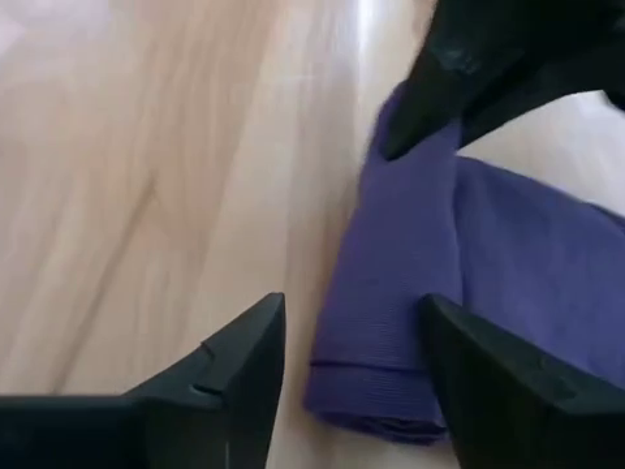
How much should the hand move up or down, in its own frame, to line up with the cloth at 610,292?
2.3 centimeters down
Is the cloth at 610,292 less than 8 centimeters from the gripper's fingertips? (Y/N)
N
